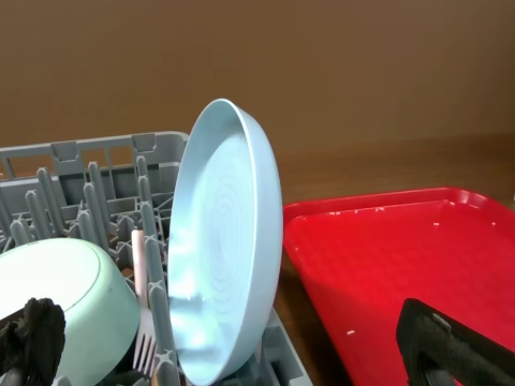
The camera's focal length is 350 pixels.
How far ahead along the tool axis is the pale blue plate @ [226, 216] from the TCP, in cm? Around 16.3cm forward.
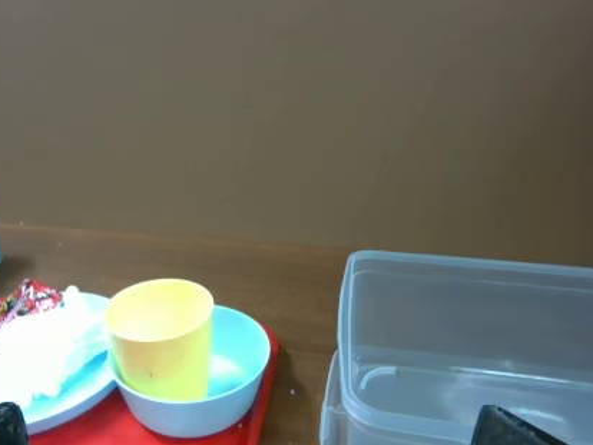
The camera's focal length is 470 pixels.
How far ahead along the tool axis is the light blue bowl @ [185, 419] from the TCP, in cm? Around 16.4cm forward.
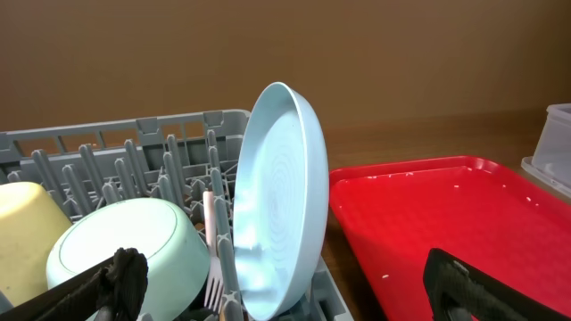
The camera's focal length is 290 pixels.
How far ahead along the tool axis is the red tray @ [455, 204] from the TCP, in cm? Around 25.9cm forward.
